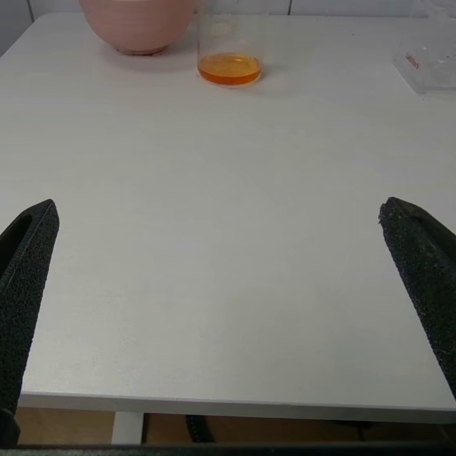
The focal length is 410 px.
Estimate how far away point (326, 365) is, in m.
0.224
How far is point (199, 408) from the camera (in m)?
0.213
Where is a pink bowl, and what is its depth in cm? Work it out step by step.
Location: (138, 24)
Endpoints: (91, 27), (186, 27)
Apparent span = 186 - 91 = 95 px
True span ≈ 11.2 cm
Distance from the camera = focal length × true span / apparent span = 410 × 11.2 / 95 = 48.3 cm
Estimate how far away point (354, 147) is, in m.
0.367
